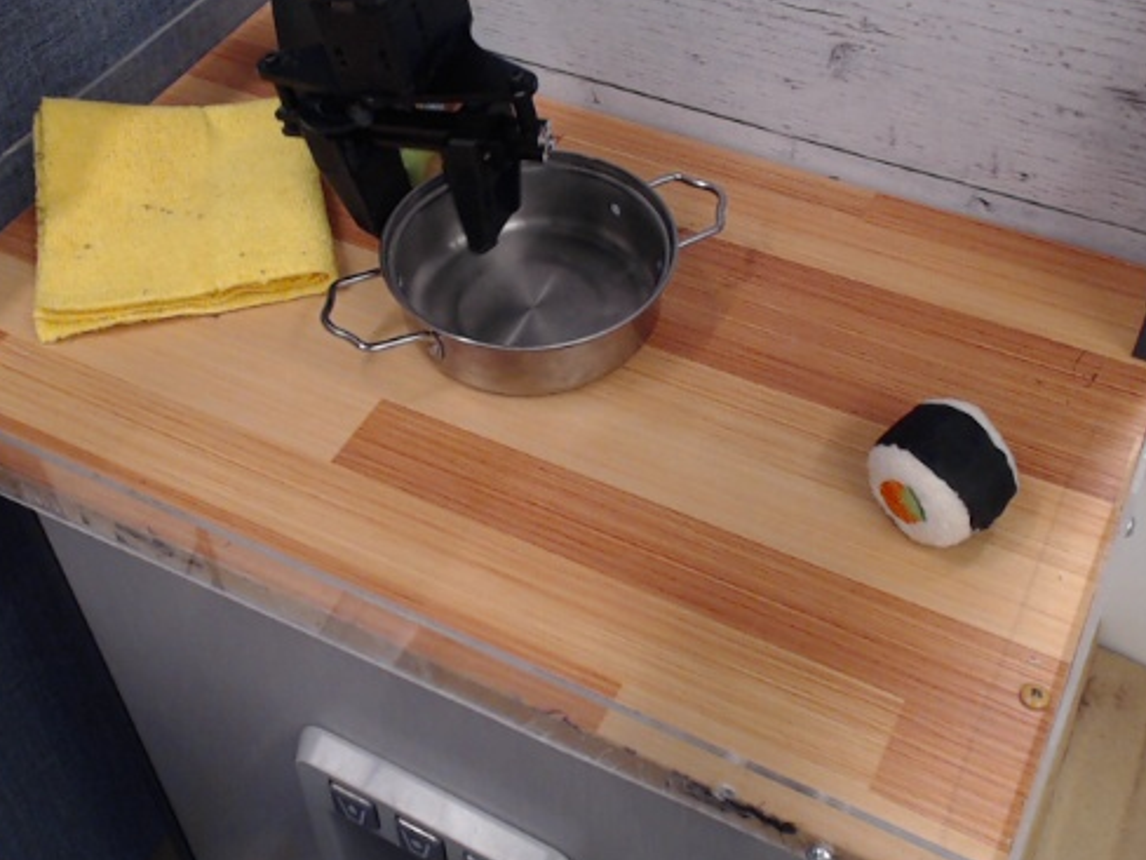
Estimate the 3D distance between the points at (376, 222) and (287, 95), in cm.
5.4
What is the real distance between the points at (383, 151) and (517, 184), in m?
0.05
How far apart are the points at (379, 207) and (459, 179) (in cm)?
5.3
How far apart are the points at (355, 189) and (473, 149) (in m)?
0.06
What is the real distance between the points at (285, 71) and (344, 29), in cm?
4.4
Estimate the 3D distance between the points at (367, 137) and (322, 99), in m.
0.02
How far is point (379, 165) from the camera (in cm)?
50.1
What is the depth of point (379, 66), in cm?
44.5
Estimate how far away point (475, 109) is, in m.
0.46
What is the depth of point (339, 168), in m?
0.48
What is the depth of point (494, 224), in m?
0.48
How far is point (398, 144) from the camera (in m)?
0.48
